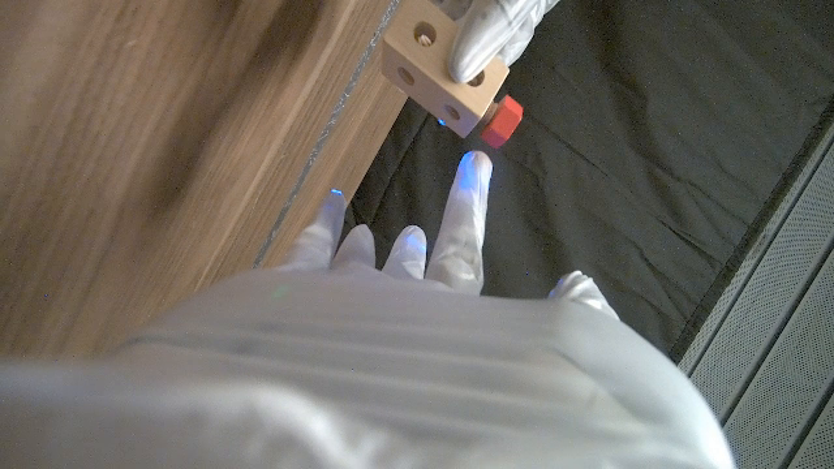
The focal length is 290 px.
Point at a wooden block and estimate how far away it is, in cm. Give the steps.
Position in the image: (434, 68)
Endpoints: (390, 26), (491, 104)
Apparent size = √((491 − 390)² + (104 − 26)²) = 128 px
Physical size ≈ 6.4 cm
Distance = focal length × physical size ÷ apparent size = 290 × 6.4 ÷ 128 = 14.5 cm
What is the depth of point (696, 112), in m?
0.62
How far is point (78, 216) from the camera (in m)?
0.16
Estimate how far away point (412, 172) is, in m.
0.63
